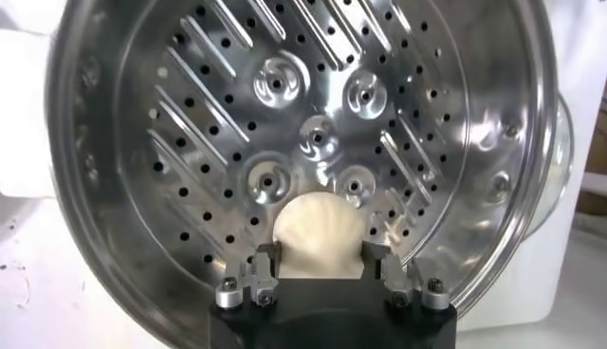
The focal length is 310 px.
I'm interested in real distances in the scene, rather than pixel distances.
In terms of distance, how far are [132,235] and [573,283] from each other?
96.9cm

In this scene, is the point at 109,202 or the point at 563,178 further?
the point at 563,178

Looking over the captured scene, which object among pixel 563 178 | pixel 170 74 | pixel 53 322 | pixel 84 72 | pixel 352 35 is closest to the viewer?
pixel 84 72

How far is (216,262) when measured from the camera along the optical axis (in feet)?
0.829

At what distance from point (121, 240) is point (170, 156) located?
0.065 meters

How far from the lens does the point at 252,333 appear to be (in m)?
0.126

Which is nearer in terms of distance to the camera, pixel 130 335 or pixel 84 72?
pixel 84 72

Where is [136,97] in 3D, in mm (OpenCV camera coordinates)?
(-109, -50, 197)

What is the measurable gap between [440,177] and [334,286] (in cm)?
17.1

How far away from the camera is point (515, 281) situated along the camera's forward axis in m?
0.554

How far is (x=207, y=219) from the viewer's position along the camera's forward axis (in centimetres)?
23.4

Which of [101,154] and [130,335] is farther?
[130,335]

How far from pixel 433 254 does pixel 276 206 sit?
14.2 cm

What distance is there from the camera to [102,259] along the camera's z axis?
0.158 meters

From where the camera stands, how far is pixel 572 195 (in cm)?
55.5

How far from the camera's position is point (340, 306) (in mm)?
143

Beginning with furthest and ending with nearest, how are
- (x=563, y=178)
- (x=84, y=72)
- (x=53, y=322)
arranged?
1. (x=563, y=178)
2. (x=53, y=322)
3. (x=84, y=72)

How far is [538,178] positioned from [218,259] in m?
0.248

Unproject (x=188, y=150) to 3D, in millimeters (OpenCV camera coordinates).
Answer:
(-84, -18, 219)

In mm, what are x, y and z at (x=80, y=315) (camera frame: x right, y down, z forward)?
(-264, 162, 358)

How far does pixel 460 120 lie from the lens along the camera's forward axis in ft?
0.905

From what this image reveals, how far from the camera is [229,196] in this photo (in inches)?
9.27

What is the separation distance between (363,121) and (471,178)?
10.9 cm
